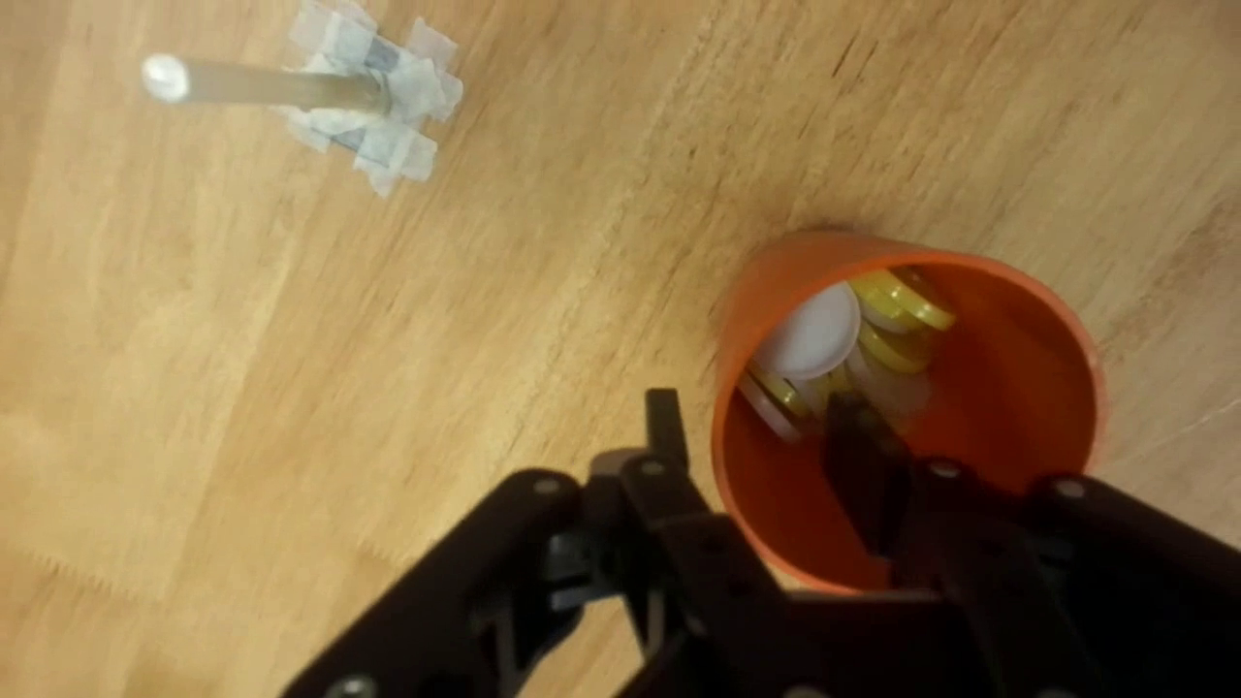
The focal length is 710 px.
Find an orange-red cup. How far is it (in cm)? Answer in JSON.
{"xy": [1010, 418], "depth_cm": 16.6}
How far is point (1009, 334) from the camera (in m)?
0.16
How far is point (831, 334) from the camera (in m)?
0.18
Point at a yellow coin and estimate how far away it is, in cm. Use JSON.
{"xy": [898, 350], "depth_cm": 18.6}
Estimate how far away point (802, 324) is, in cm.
18.2
